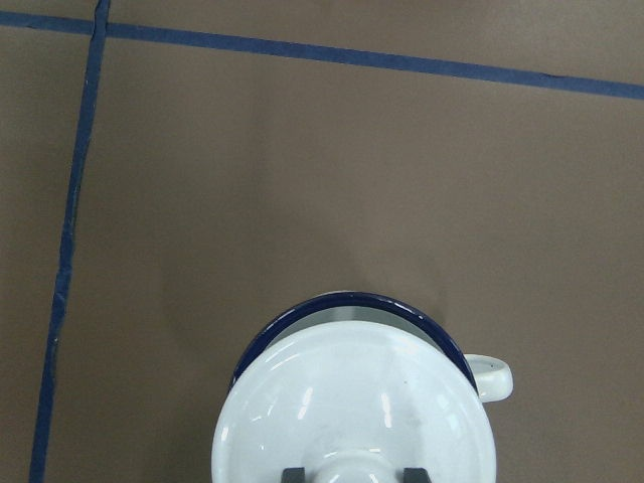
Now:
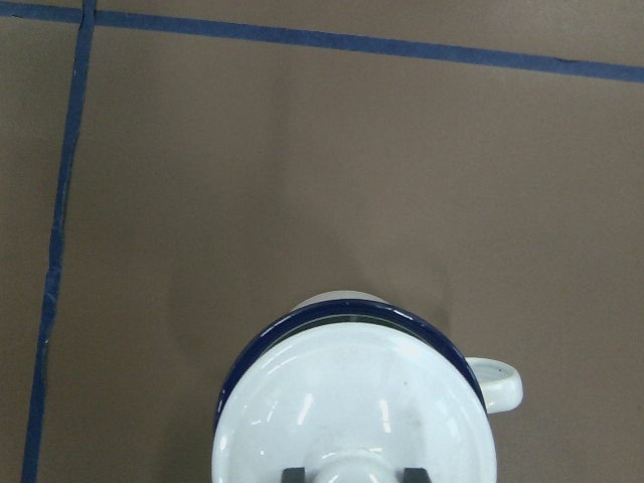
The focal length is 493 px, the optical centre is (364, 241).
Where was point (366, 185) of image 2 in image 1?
[366, 191]
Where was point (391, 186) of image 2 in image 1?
[389, 192]
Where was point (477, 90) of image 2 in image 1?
[470, 102]
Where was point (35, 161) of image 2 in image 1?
[47, 166]
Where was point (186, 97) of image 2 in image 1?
[194, 106]
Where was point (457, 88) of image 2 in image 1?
[451, 100]
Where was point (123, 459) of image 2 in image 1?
[129, 454]
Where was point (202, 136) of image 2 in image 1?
[209, 143]
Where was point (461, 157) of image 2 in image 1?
[455, 165]
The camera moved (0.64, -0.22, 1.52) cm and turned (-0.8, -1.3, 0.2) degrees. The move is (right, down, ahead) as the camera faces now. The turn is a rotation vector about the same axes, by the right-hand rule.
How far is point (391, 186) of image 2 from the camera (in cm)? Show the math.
In image 1: (389, 192)
Lens distortion: small
Without the rotation = (389, 192) rotated by (0.8, 1.3, -0.2) degrees = (400, 185)
Shift in x = 400 - 391 = 9 px, too small to triangulate
Estimated depth ~ 29.2 cm
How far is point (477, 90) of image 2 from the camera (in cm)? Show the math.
In image 1: (470, 102)
Lens distortion: small
Without the rotation = (470, 102) rotated by (0.8, 1.3, -0.2) degrees = (482, 93)
Shift in x = 482 - 477 = 5 px, too small to triangulate
Estimated depth ~ 29.2 cm
